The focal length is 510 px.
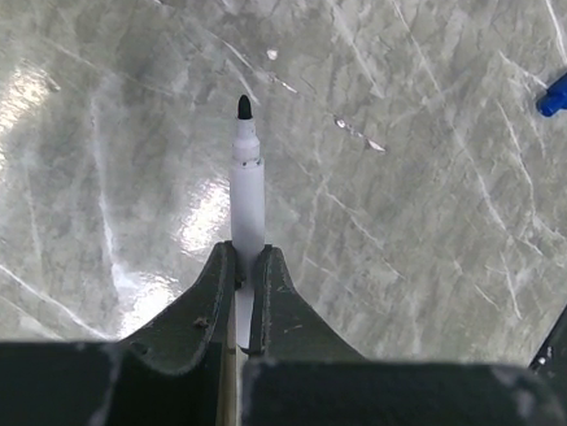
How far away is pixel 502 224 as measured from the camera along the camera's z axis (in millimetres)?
297

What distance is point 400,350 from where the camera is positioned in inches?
11.66

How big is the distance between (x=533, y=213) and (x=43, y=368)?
31.7 cm

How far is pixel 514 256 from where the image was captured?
307mm

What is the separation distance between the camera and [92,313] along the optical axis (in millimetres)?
229

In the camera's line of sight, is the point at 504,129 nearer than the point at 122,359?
No

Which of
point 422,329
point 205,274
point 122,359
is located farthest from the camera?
point 422,329

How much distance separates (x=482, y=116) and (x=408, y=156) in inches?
1.92

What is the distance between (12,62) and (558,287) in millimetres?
330

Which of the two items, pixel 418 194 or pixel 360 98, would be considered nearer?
pixel 360 98

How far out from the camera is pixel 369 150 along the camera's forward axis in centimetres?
25.4

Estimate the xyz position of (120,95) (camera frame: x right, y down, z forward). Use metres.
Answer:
(-0.068, -0.049, 0.208)

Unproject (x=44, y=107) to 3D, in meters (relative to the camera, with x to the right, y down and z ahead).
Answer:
(-0.096, -0.042, 0.200)

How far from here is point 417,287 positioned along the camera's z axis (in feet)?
0.945

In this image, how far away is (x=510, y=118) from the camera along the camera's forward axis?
10.98 inches

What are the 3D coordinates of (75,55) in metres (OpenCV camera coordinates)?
(-0.083, -0.063, 0.198)

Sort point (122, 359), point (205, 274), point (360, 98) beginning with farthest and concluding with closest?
1. point (360, 98)
2. point (205, 274)
3. point (122, 359)

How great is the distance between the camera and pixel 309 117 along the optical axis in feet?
0.784

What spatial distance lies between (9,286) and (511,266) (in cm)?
27.1

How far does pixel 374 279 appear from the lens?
0.277 m

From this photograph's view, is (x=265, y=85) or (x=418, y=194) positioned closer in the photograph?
(x=265, y=85)

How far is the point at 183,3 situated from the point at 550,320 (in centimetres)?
29.5

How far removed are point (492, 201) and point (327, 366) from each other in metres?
0.282
